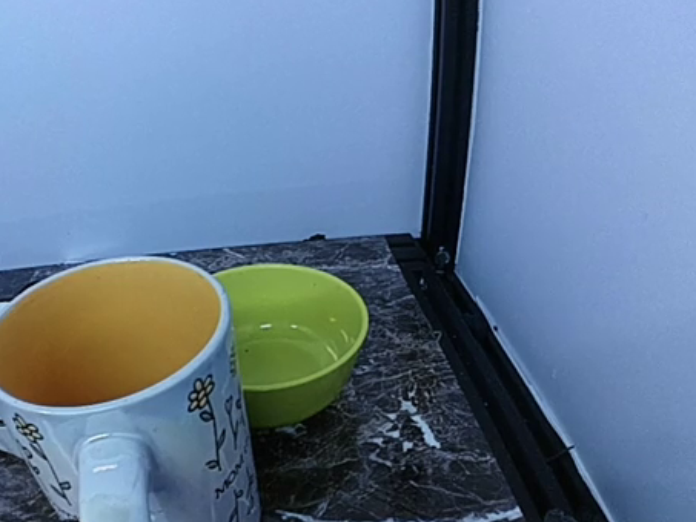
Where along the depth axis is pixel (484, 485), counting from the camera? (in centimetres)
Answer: About 24.2 cm.
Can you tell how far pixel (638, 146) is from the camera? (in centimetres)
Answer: The depth is 24.5 cm.
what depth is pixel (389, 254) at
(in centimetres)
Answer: The camera is 45.2 cm from pixel (389, 254).
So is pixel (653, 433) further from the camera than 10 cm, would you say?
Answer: yes
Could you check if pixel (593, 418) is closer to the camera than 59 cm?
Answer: yes
